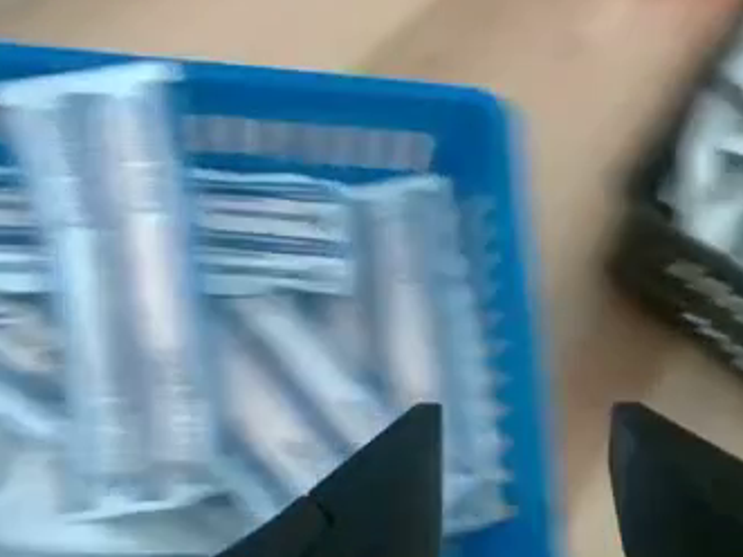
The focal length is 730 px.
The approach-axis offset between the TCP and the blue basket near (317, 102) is 6.3 centimetres.
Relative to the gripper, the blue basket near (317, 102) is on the left.
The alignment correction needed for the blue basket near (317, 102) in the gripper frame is 4.2 centimetres left and 4.5 centimetres up.
